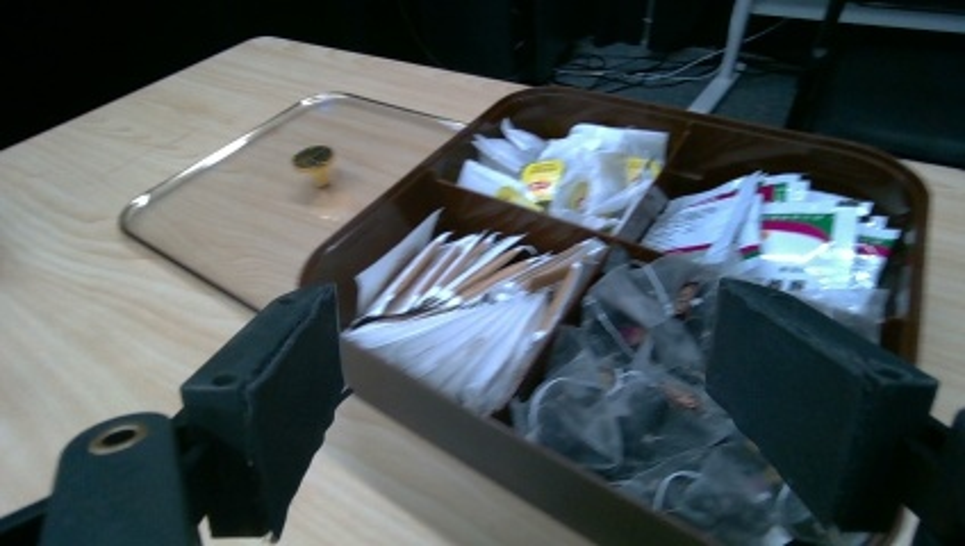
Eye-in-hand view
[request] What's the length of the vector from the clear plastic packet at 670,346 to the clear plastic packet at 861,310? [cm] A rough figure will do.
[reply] about 9 cm
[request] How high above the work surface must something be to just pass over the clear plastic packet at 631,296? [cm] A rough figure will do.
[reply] about 6 cm
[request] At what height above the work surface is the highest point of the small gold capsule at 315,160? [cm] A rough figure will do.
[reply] about 3 cm
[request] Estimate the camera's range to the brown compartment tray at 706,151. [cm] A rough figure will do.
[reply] about 33 cm
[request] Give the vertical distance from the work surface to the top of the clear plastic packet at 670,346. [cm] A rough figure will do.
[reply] about 4 cm
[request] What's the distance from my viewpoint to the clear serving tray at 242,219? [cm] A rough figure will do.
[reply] about 39 cm
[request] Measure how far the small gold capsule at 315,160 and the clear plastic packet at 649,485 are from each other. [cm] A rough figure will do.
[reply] about 33 cm
